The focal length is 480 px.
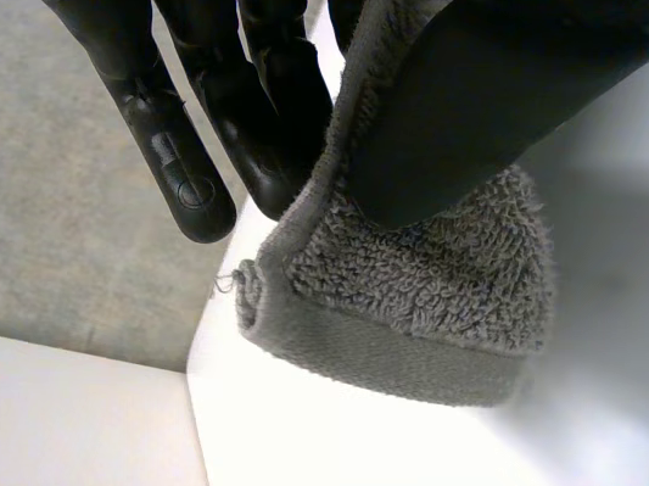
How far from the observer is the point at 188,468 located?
0.505m

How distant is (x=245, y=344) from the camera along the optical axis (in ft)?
1.651

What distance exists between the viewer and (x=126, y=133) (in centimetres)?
64.2

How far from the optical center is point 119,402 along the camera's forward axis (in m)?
0.585

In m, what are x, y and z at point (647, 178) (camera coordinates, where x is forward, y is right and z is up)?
(0.159, 0.111, 0.022)

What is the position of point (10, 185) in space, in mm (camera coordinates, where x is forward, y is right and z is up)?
(608, -395, 72)

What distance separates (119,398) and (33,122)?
0.360 metres

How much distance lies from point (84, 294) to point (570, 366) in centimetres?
65.0

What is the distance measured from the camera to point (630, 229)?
16.0 cm

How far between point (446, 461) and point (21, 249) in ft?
2.023

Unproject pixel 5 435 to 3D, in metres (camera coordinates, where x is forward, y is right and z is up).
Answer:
(0.465, -0.301, -0.182)

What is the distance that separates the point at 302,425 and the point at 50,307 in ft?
1.555

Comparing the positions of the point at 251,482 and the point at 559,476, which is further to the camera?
the point at 251,482

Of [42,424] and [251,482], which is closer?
[251,482]

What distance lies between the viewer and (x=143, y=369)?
2.258ft

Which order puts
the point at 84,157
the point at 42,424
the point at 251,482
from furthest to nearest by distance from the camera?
1. the point at 84,157
2. the point at 42,424
3. the point at 251,482

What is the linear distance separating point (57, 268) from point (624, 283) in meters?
0.671

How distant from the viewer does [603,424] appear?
153 mm

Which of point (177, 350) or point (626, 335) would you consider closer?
point (626, 335)

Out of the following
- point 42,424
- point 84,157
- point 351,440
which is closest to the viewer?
point 351,440

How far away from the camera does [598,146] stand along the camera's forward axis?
0.592ft

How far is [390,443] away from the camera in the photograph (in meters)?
0.246

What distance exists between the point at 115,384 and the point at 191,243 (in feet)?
0.694
